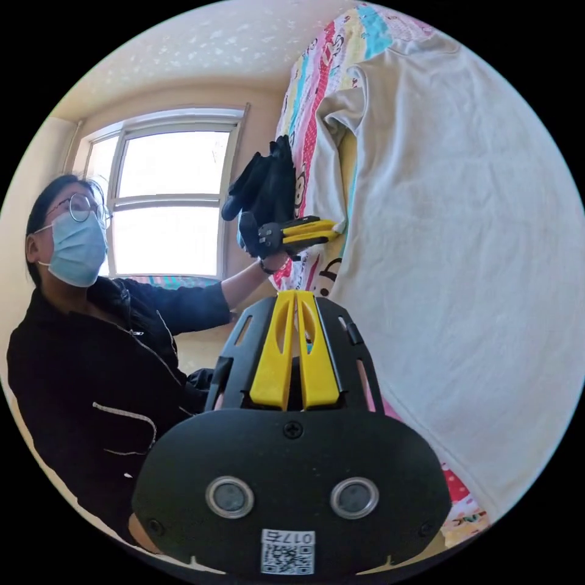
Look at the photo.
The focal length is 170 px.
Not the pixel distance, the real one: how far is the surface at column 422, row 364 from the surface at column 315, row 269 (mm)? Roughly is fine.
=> Around 285 mm
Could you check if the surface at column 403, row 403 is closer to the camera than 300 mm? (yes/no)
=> Yes
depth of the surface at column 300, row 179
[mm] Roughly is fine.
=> Around 486 mm
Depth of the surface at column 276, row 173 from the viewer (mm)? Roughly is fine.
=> Around 514 mm
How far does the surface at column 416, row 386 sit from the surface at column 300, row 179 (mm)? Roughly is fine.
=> Around 606 mm
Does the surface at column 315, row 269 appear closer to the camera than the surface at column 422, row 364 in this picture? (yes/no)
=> No
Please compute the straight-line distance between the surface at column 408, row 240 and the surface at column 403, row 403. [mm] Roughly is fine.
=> Around 188 mm
